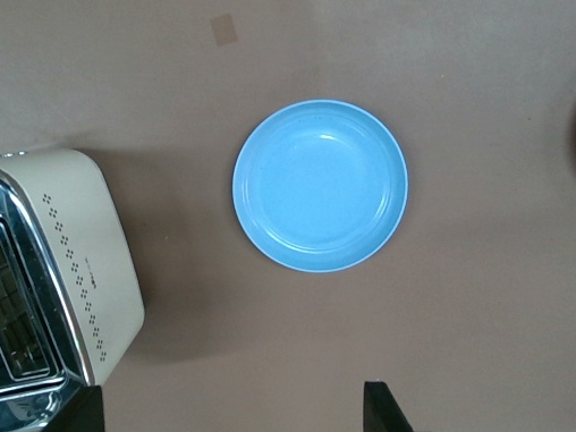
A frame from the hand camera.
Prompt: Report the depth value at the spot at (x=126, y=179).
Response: roughly 51.8 cm

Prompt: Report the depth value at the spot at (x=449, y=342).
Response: roughly 57.5 cm

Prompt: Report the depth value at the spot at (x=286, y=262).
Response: roughly 52.6 cm

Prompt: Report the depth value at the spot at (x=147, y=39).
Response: roughly 48.4 cm

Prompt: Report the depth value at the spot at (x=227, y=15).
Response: roughly 48.2 cm

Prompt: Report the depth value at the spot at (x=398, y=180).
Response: roughly 51.1 cm

